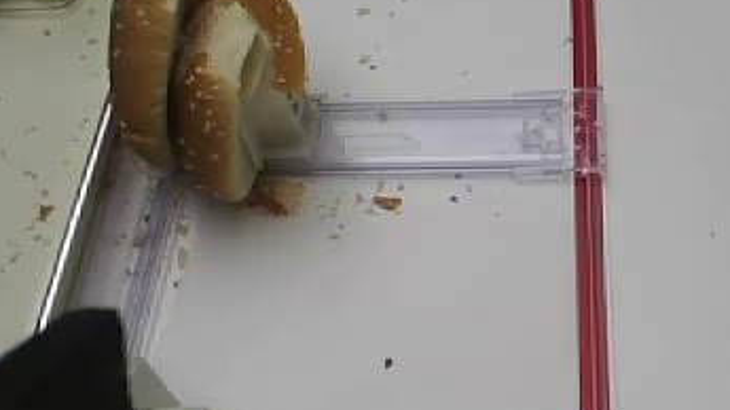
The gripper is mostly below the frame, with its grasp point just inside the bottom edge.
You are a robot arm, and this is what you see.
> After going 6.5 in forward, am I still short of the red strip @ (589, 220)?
yes
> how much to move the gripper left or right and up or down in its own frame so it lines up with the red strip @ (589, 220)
right by 1.4 in, down by 4.0 in
